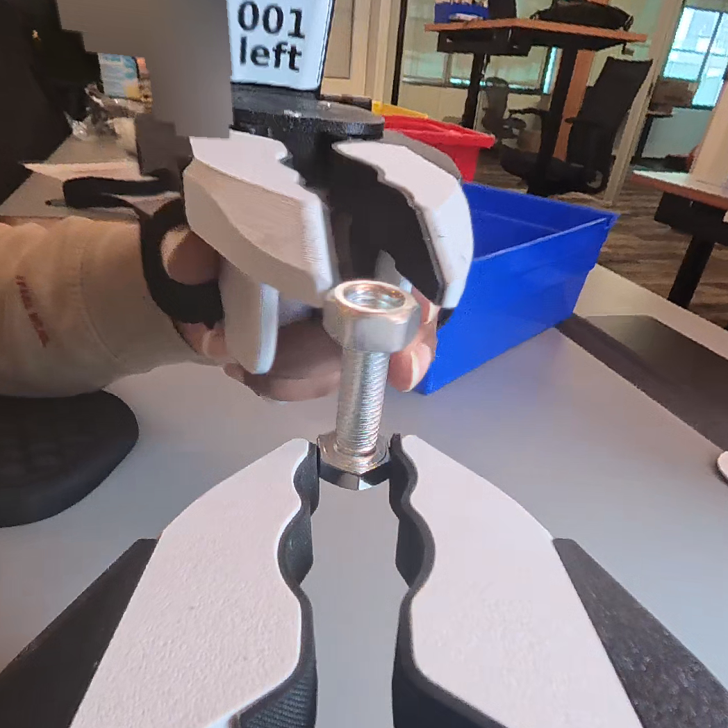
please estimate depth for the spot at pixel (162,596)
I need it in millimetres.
The distance from the camera to the spot at pixel (162,596) is 77 mm.
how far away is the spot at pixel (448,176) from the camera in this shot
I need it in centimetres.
Seen from the camera, the spot at pixel (448,176) lies at a depth of 17.2 cm.
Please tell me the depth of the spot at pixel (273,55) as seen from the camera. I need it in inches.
The camera is separated from the spot at pixel (273,55) by 9.1 in.
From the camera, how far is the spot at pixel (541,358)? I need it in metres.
From the viewpoint of this photo, the spot at pixel (541,358) is 0.516 m away.
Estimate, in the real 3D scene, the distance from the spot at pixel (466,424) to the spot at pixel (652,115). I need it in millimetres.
The Euclidean distance from the spot at pixel (466,424) to the spot at pixel (652,115) measures 6148 mm.
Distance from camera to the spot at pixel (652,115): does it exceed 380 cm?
Yes.
